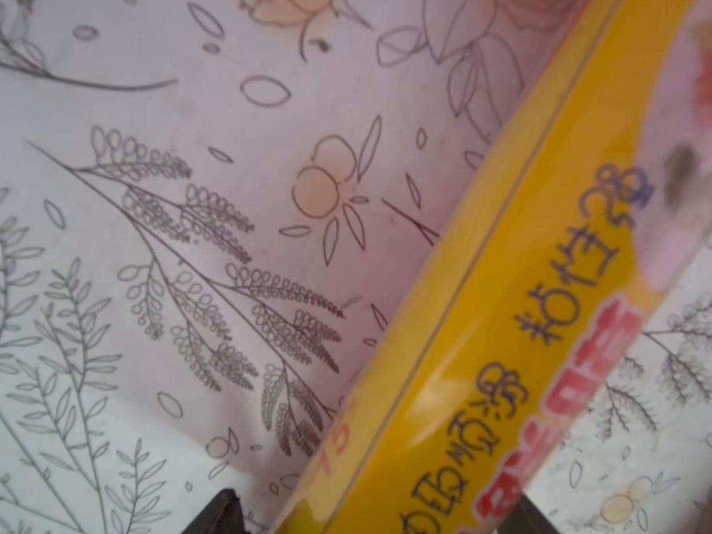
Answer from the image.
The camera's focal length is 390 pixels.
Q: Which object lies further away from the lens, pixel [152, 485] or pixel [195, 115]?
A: pixel [152, 485]
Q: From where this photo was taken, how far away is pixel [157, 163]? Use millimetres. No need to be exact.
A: roughly 84 mm
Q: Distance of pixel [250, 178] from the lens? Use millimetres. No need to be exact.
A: roughly 86 mm
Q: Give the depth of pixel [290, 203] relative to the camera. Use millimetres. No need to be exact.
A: roughly 89 mm
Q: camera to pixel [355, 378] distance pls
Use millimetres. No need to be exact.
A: roughly 101 mm
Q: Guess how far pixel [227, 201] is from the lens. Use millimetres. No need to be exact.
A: roughly 87 mm
